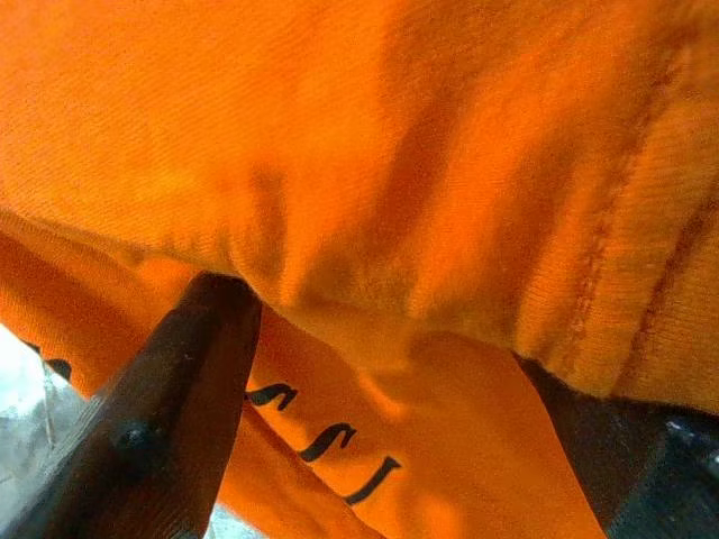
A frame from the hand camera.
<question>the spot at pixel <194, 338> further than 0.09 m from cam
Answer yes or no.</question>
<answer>no</answer>
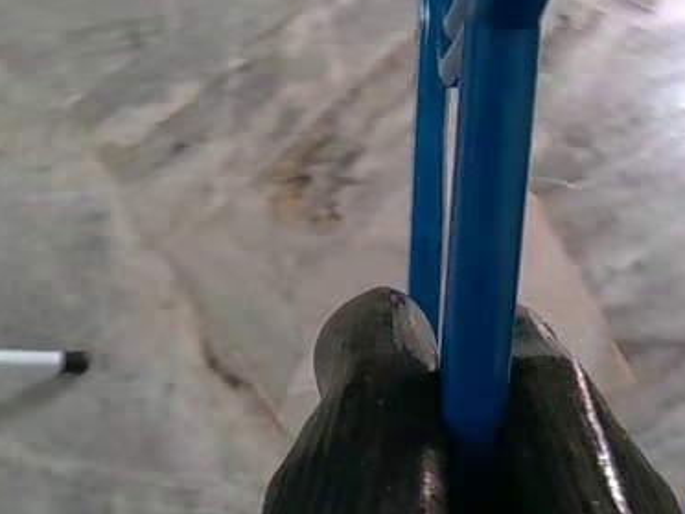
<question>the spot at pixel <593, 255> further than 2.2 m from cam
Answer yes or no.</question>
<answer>no</answer>
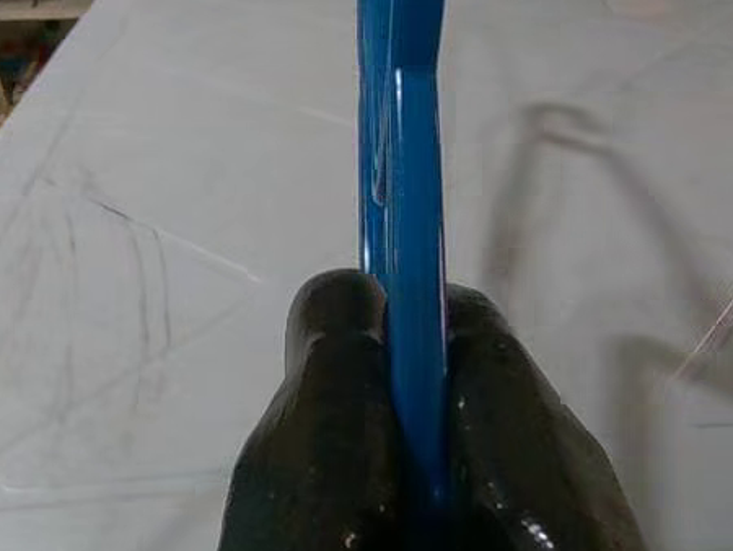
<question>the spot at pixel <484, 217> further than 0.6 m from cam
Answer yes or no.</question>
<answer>no</answer>
